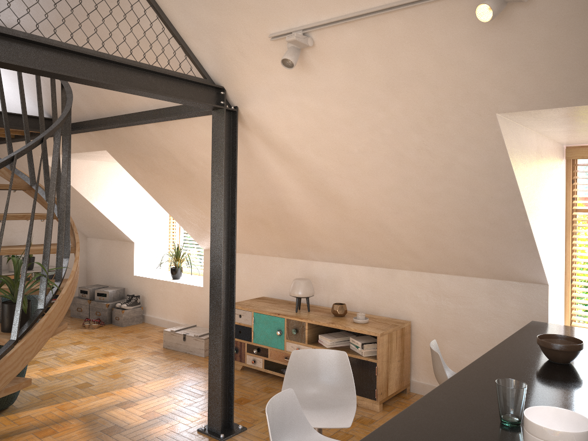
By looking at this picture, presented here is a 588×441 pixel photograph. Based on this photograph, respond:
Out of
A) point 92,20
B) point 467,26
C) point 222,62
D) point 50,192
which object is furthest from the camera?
point 92,20

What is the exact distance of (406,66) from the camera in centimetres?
283

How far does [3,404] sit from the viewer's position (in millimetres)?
3971

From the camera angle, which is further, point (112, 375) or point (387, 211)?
point (112, 375)

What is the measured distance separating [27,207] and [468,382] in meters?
6.85

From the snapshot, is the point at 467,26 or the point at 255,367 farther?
the point at 255,367

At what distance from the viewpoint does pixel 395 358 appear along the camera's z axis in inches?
170

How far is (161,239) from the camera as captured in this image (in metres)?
7.56

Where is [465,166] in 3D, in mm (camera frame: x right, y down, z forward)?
(1099, -205, 3251)

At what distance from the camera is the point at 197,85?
11.6 ft

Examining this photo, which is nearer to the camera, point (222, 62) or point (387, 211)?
point (222, 62)

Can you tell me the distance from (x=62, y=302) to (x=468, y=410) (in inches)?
96.7

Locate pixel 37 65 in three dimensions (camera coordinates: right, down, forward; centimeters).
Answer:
(-134, -70, 266)

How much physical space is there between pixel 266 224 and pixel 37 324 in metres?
2.48

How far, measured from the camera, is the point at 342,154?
3681 mm

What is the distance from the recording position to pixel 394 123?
3214 millimetres

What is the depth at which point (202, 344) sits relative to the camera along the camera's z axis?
5.48 metres

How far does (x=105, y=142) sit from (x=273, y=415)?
3793 mm

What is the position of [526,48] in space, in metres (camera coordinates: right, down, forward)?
(1.12, -0.72, 2.45)

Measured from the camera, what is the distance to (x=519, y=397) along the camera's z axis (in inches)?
68.8

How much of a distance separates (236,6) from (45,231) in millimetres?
1800

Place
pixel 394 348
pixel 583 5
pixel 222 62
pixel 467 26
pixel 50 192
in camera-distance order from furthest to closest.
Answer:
1. pixel 394 348
2. pixel 222 62
3. pixel 50 192
4. pixel 467 26
5. pixel 583 5

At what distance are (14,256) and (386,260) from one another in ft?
16.8
